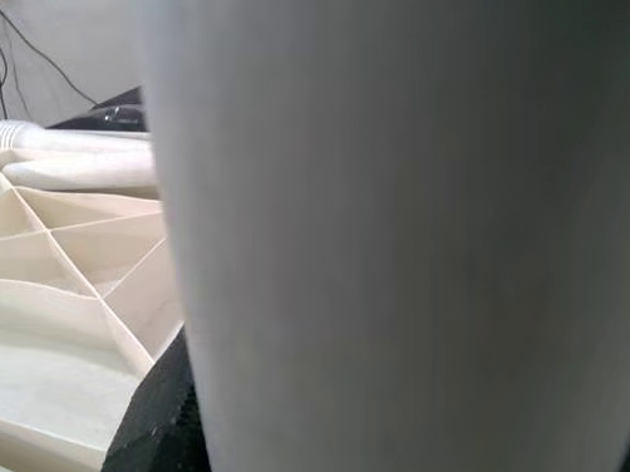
The z-distance from the camera to the leg at <417, 234> is 1.8 inches.
The surface at <296, 284> is at a depth of 2.0 inches.
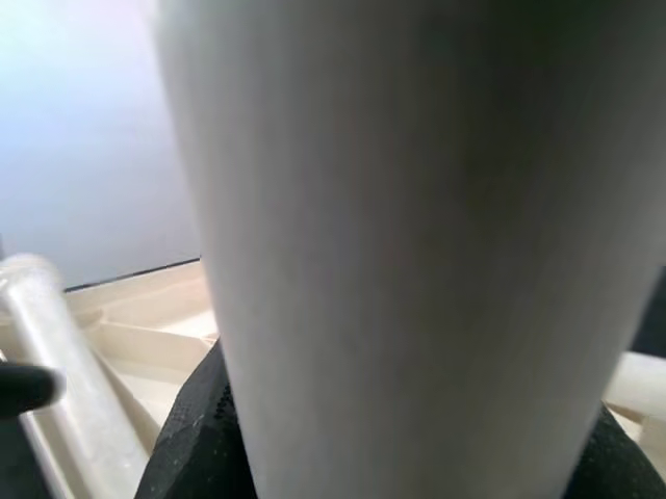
The z-distance from the camera to the leg at <416, 229> is 1.8 inches.
The surface at <500, 70> is at a depth of 1.6 inches.
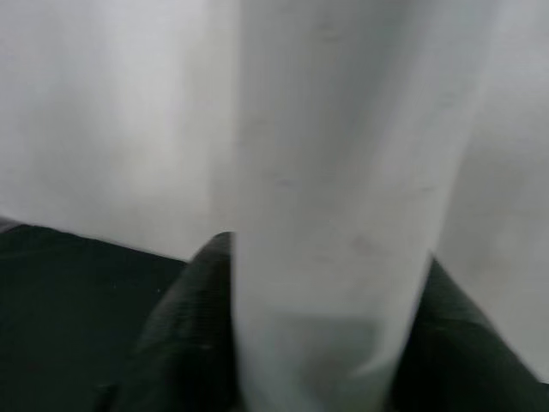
The z-distance from the camera to the surface at <242, 321> is 2.5 inches.
The surface at <478, 312> is at a depth of 2.4 inches.
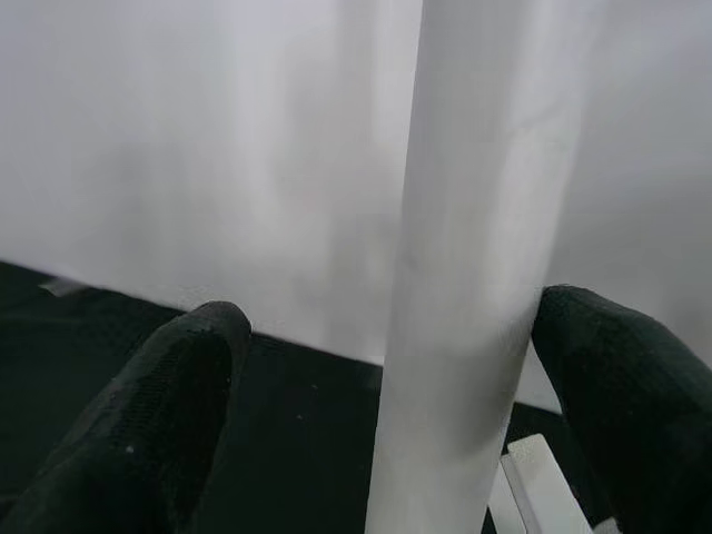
The z-distance from the camera to the shaft at <478, 279> is 3.2 inches.
The surface at <523, 128> is at a depth of 2.8 inches.
